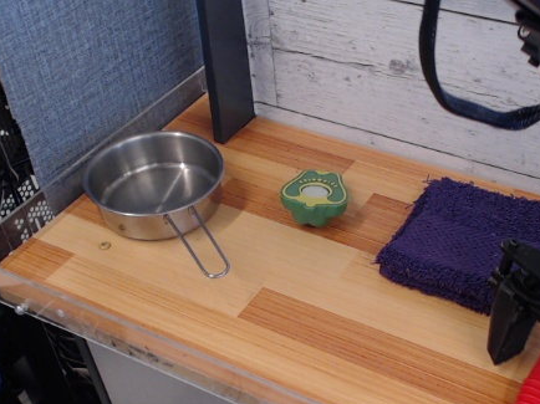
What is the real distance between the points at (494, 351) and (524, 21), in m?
0.22
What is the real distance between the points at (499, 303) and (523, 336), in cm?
3.3
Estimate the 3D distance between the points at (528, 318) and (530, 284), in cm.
2.7
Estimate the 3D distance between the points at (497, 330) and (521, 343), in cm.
2.7
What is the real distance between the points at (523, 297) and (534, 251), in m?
0.03
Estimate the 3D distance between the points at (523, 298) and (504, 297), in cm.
1.0
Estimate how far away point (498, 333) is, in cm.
42.3
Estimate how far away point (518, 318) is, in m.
0.41
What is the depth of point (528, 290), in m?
0.41
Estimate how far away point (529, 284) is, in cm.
40.8
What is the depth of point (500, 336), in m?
0.42
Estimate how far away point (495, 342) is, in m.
0.43
